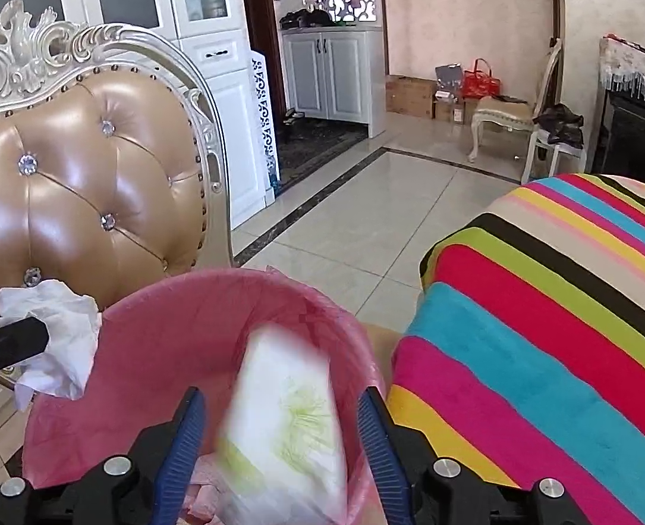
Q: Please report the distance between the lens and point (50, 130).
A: About 32.7 cm.
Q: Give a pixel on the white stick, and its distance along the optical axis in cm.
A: Not in frame.
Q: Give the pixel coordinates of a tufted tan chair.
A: (71, 188)
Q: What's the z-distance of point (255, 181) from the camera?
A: About 191.9 cm.
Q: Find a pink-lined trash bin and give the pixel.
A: (184, 343)
